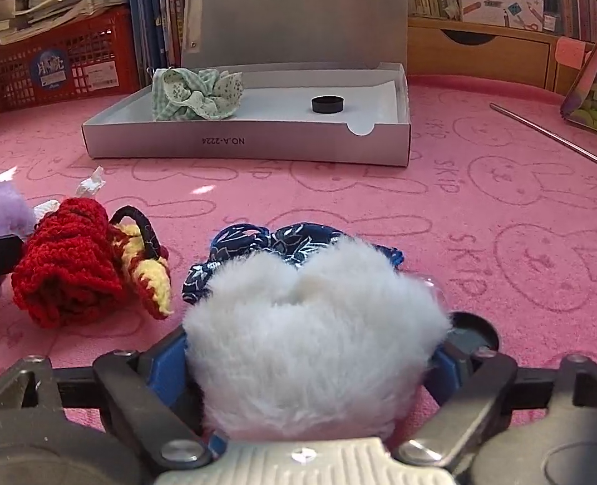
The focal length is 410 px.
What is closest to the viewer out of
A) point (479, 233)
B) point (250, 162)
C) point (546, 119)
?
point (479, 233)

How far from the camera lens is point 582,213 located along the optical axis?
24.4cm

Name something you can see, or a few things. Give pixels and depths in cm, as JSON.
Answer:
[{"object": "red knitted scrunchie", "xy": [70, 262], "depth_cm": 16.7}, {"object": "metal rod", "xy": [577, 150], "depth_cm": 32.6}, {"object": "white fluffy scrunchie", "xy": [310, 317], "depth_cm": 11.3}]

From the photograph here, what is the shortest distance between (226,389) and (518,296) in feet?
0.506

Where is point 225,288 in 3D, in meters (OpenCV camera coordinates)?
(-0.023, 0.014, 0.126)

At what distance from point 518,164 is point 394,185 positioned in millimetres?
119

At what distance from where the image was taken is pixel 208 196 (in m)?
0.284

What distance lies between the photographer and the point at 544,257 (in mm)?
210

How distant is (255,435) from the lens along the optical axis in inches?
4.02

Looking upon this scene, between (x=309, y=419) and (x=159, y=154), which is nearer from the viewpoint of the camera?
(x=309, y=419)

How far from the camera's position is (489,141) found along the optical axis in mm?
348

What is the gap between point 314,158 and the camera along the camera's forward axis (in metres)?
0.316

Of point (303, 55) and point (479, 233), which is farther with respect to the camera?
point (303, 55)

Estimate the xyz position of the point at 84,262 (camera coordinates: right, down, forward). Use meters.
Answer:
(-0.097, 0.010, 0.171)

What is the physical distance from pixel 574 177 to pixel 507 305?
0.600 ft

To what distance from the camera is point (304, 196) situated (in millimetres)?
278

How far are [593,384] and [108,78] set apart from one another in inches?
27.52

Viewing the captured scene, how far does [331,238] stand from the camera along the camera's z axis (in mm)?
189
